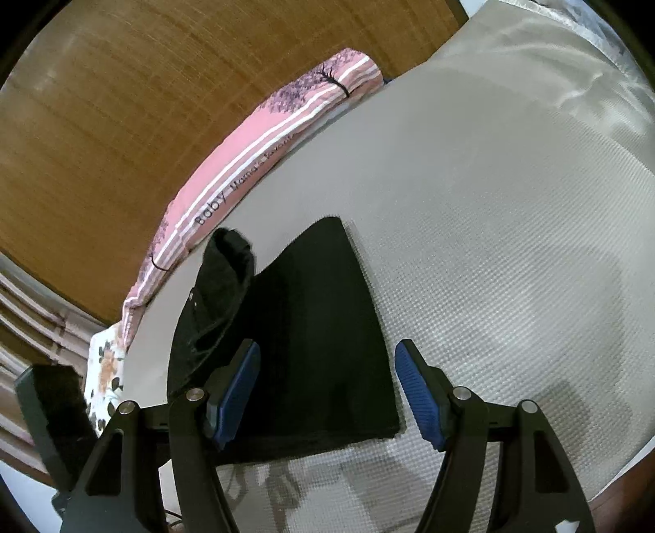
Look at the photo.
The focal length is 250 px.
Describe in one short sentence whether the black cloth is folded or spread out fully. The black cloth is folded, with one part bunched up.
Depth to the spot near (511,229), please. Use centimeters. It's roughly 15.3 centimetres from the lens.
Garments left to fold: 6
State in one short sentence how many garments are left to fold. There are 6 garments left to fold.
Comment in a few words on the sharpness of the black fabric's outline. Reasonably sharp and clear
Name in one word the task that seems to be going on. Folding
